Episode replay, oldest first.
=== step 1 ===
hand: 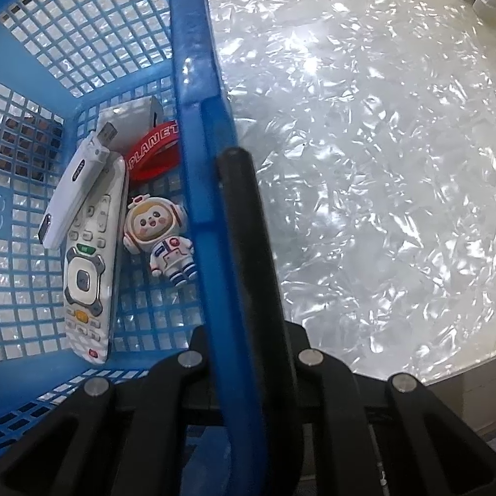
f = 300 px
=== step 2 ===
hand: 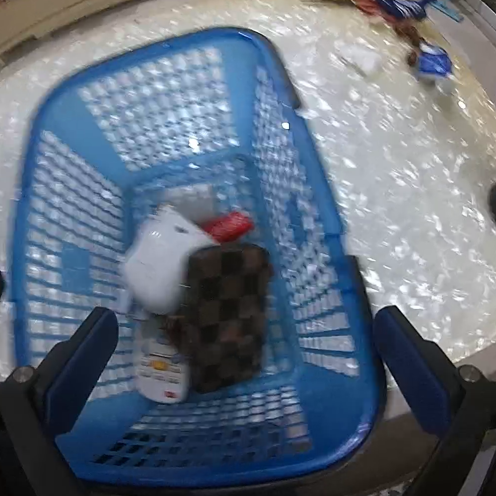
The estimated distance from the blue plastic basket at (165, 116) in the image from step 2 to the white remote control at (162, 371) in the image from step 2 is 0.227 metres.
